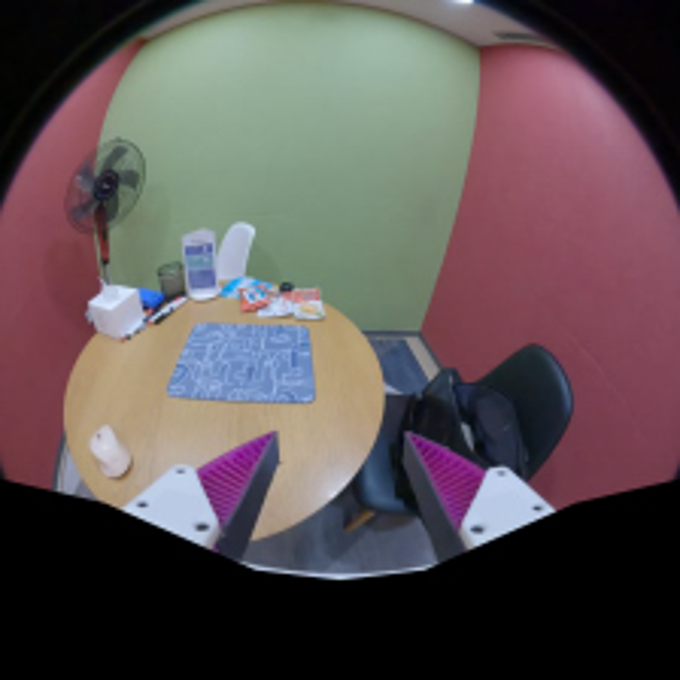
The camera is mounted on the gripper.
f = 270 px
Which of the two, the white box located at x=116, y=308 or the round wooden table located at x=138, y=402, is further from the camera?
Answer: The white box
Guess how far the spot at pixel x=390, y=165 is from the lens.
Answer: Approximately 125.8 cm
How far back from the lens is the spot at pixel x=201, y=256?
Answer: Approximately 65.8 cm
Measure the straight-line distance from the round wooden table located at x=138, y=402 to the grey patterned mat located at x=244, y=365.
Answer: Approximately 24.9 cm
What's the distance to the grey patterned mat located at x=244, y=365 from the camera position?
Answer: Approximately 53.3 cm
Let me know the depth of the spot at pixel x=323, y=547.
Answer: Approximately 79.9 cm
